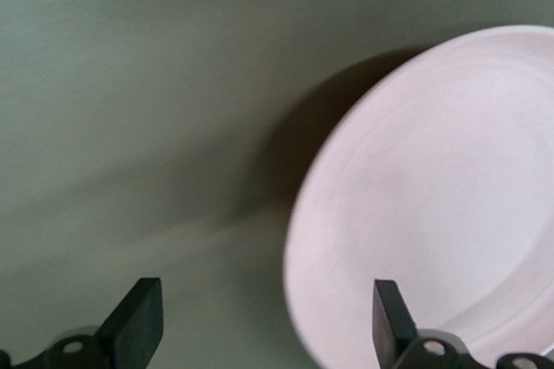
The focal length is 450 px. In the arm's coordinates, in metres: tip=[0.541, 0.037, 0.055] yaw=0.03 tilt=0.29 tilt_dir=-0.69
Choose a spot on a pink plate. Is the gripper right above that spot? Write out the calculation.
Pink plate: pixel (479, 197)
Spot straight below the gripper: (245, 238)
Error right in the image ~ 0.124 m
Error up in the image ~ 0.008 m
Image right, in the arm's axes = (cos(yaw), sin(yaw)) = (cos(0.03), sin(0.03)) = (1.000, 0.030)
Image up, in the arm's axes = (-sin(yaw), cos(yaw)) = (-0.030, 1.000)
Move = error right * image right + error up * image up = 0.124 * (1.000, 0.030) + 0.008 * (-0.030, 1.000) = (0.124, 0.012) m
New position = tip + move = (0.541, 0.037) + (0.124, 0.012) = (0.665, 0.049) m
Length of the move = sqrt(0.124**2 + 0.012**2) = 0.125 m
Lined up (within 0.02 m)? 0.125 >= 0.02, so no
